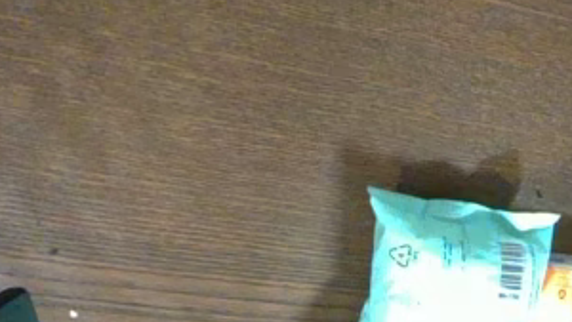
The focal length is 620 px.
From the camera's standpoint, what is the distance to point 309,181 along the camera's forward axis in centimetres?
27.4

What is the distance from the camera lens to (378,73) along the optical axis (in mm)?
265

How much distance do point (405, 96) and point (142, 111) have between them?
0.113 m

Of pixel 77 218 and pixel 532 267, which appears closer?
pixel 532 267

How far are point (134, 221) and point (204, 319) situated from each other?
0.175 ft

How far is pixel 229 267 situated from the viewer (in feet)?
0.923

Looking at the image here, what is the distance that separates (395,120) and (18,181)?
16.2 cm

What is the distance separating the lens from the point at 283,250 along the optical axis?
0.280 meters

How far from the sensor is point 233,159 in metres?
0.272

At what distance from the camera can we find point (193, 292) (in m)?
0.283

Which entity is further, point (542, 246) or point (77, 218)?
point (77, 218)

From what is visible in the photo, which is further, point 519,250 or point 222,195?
point 222,195

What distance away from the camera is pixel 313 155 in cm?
27.2

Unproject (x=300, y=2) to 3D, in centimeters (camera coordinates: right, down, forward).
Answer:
(0.6, -6.7, 25.9)

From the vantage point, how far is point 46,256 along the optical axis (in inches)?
11.00

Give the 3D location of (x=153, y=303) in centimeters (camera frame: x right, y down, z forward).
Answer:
(-5.7, 6.2, 28.4)

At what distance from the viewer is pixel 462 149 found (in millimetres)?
272

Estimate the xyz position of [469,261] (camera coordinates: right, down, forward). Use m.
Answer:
(0.074, 0.040, 0.245)

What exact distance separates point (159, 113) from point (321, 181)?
0.075 m

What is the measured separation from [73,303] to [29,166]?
0.062 m
